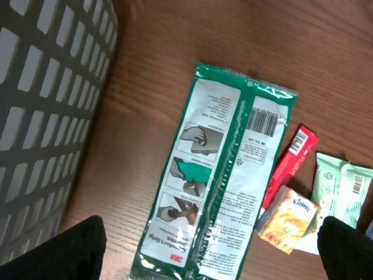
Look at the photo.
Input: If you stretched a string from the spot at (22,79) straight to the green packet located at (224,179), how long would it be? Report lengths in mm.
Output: Roughly 235 mm.
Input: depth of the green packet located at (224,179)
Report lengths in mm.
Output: Roughly 318 mm.
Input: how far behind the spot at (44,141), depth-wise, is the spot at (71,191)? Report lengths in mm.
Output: It's 146 mm deeper.
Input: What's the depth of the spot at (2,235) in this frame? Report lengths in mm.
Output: Around 182 mm.
